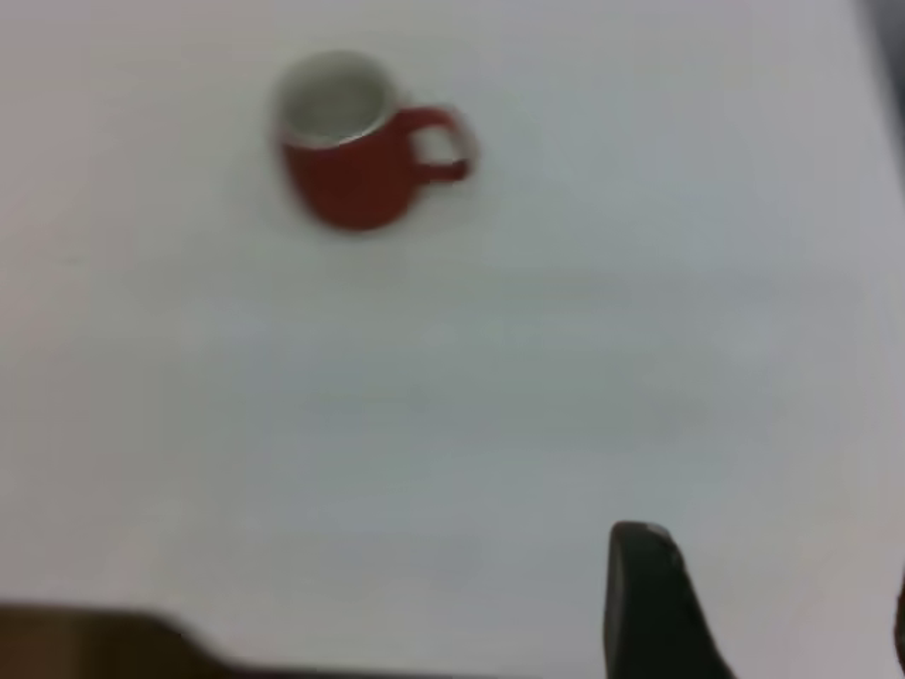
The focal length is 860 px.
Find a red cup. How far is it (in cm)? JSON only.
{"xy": [357, 170], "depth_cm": 51.8}
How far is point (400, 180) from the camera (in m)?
0.546
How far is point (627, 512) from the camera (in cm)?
47.2
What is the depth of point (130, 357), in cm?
54.5
